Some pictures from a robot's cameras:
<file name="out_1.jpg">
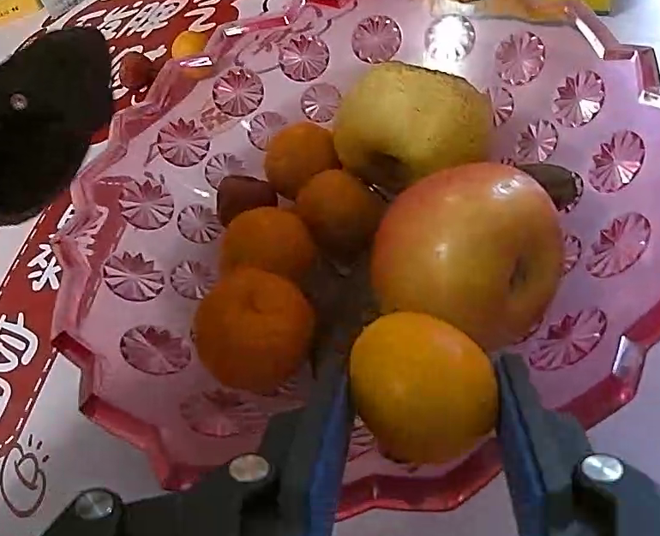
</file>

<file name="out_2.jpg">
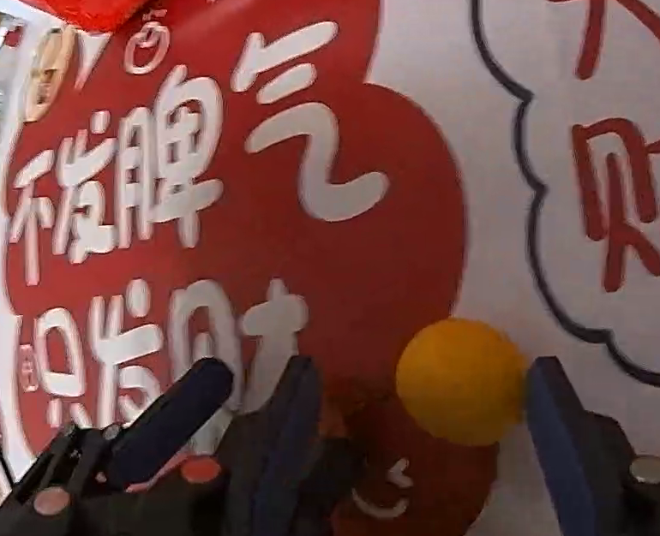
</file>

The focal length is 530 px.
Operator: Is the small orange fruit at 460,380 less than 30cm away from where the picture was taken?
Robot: Yes.
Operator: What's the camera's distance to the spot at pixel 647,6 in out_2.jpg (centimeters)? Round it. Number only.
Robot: 12
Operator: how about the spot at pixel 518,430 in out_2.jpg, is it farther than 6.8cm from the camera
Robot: Yes.
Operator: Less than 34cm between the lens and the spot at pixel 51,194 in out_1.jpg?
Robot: Yes.
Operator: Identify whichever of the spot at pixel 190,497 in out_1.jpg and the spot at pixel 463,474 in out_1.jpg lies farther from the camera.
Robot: spot at pixel 463,474 in out_1.jpg
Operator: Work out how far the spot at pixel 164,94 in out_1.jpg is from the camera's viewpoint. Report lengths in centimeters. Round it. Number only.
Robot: 27
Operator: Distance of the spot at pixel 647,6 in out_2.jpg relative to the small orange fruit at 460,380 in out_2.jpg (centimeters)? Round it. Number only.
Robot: 12
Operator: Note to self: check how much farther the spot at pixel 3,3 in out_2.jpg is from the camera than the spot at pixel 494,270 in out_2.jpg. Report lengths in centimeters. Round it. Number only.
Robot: 15
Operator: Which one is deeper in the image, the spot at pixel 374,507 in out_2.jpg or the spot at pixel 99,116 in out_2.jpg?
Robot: spot at pixel 99,116 in out_2.jpg
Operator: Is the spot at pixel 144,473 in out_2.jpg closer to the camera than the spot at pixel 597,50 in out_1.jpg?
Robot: Yes.
